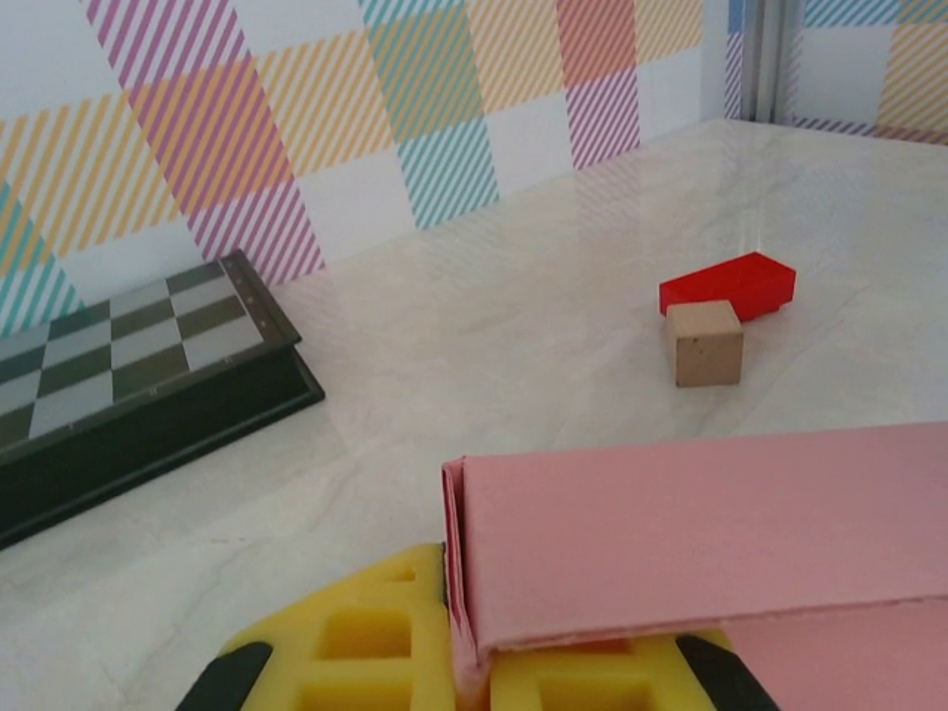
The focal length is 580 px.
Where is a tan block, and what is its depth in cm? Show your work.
Pixel: (705, 332)
Edge pixels: (703, 303), (707, 384)
Size in the image = √((707 − 703)² + (384 − 303)²) = 81 px
Real size ≈ 3.9 cm
Distance = focal length × real size ÷ size in the image = 580 × 3.9 ÷ 81 = 27.9 cm
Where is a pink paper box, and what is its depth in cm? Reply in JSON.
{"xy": [673, 536], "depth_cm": 7.1}
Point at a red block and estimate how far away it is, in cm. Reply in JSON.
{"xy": [756, 282], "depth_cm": 30.6}
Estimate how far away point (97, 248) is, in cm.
40.9
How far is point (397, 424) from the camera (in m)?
0.302
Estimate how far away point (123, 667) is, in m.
0.214
